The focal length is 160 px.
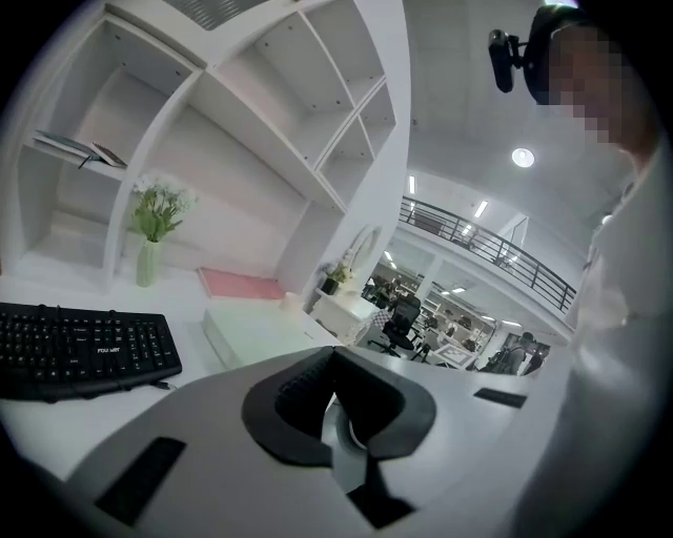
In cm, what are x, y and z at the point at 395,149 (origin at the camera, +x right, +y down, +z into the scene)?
(61.9, -119.4, 128.7)

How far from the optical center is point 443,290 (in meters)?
3.80

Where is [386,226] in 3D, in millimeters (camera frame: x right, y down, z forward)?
(731, -603, 2076)

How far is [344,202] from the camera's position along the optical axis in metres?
0.71

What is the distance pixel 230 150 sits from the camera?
0.42 metres

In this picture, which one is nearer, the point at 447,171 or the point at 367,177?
the point at 367,177

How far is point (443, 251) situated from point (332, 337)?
4272 millimetres

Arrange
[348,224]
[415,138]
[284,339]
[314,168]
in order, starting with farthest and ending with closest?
[415,138]
[348,224]
[314,168]
[284,339]

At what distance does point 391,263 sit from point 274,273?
3.97 m

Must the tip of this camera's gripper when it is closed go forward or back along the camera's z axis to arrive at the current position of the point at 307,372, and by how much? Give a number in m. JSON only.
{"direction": "back", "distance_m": 0.033}

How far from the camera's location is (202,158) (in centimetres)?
35.9

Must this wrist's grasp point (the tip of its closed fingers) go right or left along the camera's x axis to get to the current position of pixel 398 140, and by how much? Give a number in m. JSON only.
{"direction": "right", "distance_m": 0.620}

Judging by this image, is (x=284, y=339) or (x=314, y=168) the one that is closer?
(x=284, y=339)

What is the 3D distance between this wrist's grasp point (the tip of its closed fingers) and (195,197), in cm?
46.3

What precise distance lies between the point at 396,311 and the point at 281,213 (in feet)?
8.27

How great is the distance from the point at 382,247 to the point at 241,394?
2477 mm

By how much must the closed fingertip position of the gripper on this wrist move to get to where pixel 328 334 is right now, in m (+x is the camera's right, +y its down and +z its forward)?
(-0.027, 0.218, 0.529)

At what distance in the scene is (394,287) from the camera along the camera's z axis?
13.074ft

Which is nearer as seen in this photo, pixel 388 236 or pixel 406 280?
pixel 388 236

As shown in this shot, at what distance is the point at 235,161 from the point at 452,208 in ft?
16.93

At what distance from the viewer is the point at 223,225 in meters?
0.53

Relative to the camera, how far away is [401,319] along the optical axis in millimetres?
2537

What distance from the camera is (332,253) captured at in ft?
4.15

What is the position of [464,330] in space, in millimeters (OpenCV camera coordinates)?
(3270, 1508, 3162)

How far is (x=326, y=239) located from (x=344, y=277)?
0.68 m

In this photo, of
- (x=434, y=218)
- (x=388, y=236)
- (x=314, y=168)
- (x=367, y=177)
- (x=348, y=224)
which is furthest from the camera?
(x=434, y=218)

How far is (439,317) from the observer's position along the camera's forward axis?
11.605 feet
